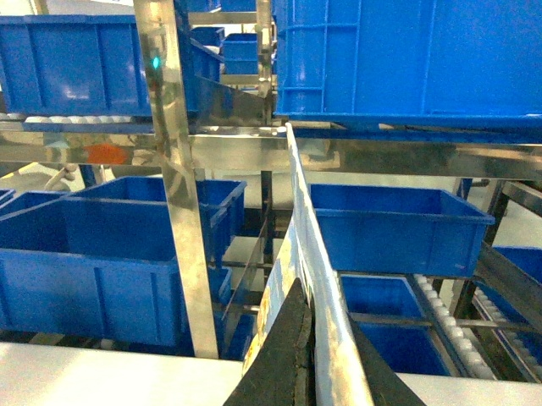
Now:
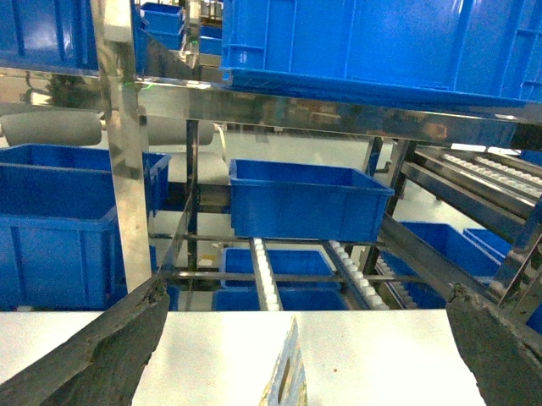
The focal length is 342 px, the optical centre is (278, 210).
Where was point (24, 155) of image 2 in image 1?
[121, 188]
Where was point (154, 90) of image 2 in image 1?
[207, 142]
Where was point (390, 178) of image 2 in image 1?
[490, 196]
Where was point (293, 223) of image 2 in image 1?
[372, 255]
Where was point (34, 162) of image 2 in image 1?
[129, 195]
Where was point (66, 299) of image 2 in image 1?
[141, 336]
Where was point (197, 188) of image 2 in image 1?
[272, 213]
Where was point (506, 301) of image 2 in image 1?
out of view
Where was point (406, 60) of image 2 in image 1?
[504, 84]
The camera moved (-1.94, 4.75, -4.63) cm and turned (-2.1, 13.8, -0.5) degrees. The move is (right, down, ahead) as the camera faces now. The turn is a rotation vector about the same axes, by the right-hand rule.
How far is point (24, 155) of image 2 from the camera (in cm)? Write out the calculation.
In image 1: (121, 188)
Lens distortion: small
With the camera's turn undone = (121, 188) rotated by (2.1, -13.8, 0.5) degrees = (6, 169)
Disparity in x = 6 − 24 = -18 px
Pixels from centre = 6 − 278 = -272 px
Depth = (focal length × move right − pixels from centre × move ahead) ÷ disparity = (342 × (-1.94) − (-272) × (-4.63)) ÷ (-18) = (-663.48 − 1259.36) ÷ (-18) = -1922.84 ÷ (-18) = 106.8 cm
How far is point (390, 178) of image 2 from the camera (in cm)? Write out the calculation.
In image 1: (490, 196)
Lens distortion: small
With the camera's turn undone = (490, 196) rotated by (2.1, -13.8, 0.5) degrees = (390, 187)
Disparity in y = 187 − 178 = 9 px, too small to triangulate
Depth ≈ 120.2 cm
